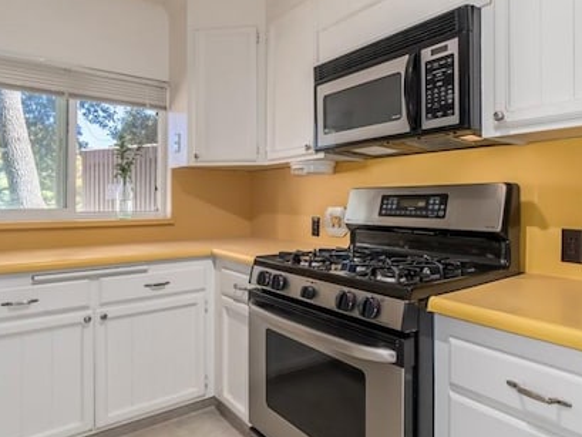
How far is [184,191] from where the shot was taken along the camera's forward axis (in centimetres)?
291

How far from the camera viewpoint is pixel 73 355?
6.59 feet

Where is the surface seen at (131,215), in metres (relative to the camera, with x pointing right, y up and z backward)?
(-1.04, 0.02, -2.80)

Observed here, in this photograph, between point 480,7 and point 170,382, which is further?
point 170,382

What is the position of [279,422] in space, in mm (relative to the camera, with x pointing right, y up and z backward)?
(-45, -796, -1719)

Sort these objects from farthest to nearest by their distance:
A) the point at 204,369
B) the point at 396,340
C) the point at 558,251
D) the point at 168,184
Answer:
the point at 168,184, the point at 204,369, the point at 558,251, the point at 396,340

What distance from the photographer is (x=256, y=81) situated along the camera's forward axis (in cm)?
251

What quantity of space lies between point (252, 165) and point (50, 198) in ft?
3.98

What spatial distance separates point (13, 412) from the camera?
188 cm

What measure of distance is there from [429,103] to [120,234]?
6.61ft

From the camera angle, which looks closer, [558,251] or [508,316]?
[508,316]

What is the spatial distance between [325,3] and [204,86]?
905 millimetres

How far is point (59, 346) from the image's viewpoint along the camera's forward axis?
1.97 m

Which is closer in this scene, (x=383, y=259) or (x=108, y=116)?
(x=383, y=259)

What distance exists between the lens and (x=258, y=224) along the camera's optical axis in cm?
312

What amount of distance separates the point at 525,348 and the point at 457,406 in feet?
0.89

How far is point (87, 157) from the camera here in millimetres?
2651

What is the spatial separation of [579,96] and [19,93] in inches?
106

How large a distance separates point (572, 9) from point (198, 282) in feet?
6.50

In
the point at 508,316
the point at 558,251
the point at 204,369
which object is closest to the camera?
the point at 508,316

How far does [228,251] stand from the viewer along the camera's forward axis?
88.6 inches

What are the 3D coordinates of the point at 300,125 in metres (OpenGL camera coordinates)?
(0.05, 0.49, -2.23)

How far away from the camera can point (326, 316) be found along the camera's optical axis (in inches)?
58.2
